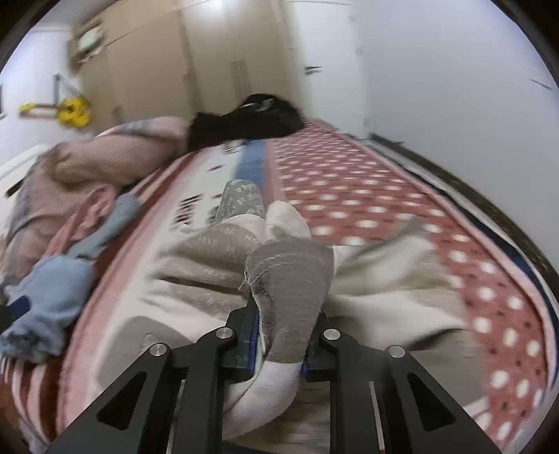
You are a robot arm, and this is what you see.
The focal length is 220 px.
Is pixel <183, 366> nearer to the camera than pixel <376, 279>, or the other way round?
a: pixel <183, 366>
b: pixel <376, 279>
Answer:
a
Distance between pixel <183, 366> and pixel <381, 115> please
a: 281.3 centimetres
b: 448.0 centimetres
c: 176.7 centimetres
d: 111.0 centimetres
Answer:
a
Depth check: is pixel <381, 115> in front of pixel <247, 57> from the camera's point of view?
a: Yes
b: No
Answer:
b
Work out how far pixel <113, 240> is from the camera's viewpoint.
a: 38.6 centimetres
b: 25.2 centimetres
Answer:
a
In this picture, how far from the camera is pixel <365, 228>?
a: 44.5 centimetres
b: 25.9 centimetres
Answer:
b
Depth estimate for pixel <220, 351>, please.
a: 6.8 centimetres
b: 13.6 centimetres
Answer:
a
